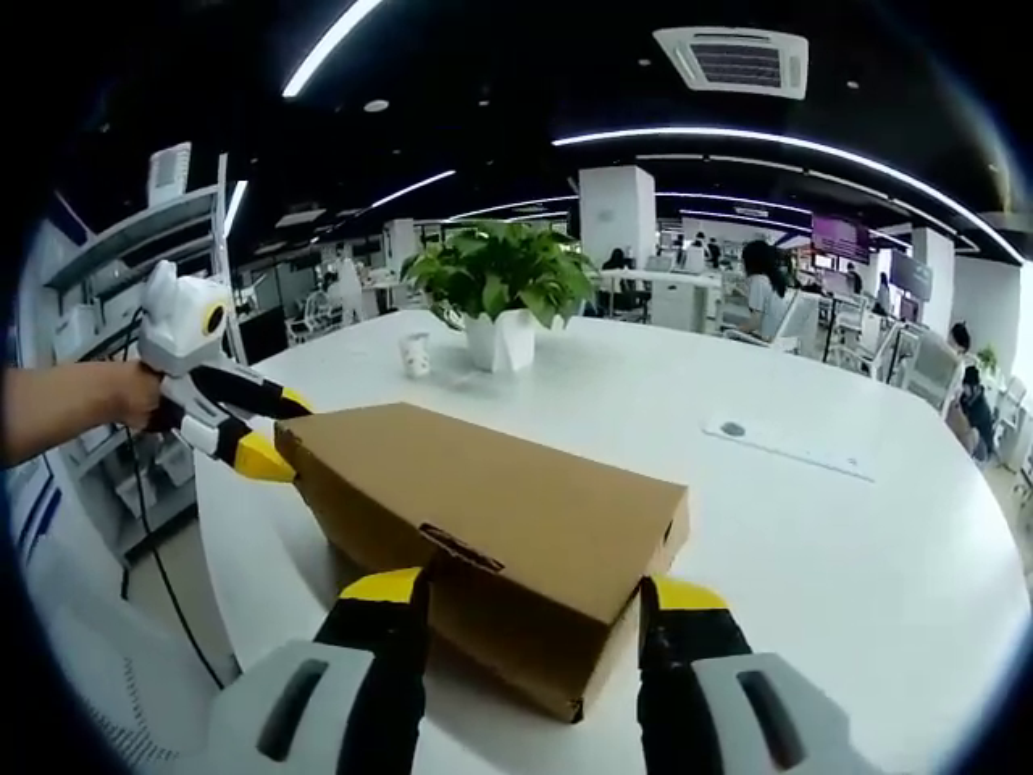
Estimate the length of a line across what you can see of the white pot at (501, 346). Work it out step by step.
True size ≈ 13.3 cm
Edges: (468, 346), (532, 338)
Size in pixels = √((532 - 468)² + (346 - 338)²) = 64 px
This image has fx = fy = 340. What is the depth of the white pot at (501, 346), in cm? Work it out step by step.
Depth = focal length · true size / size in pixels = 340 · 13.3 / 64 = 70.7 cm
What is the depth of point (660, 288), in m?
2.908
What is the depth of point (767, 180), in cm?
356.5
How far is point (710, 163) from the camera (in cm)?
362.0
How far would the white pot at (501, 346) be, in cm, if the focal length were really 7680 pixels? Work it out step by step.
Depth = focal length · true size / size in pixels = 7680 · 13.3 / 64 = 1596.0 cm
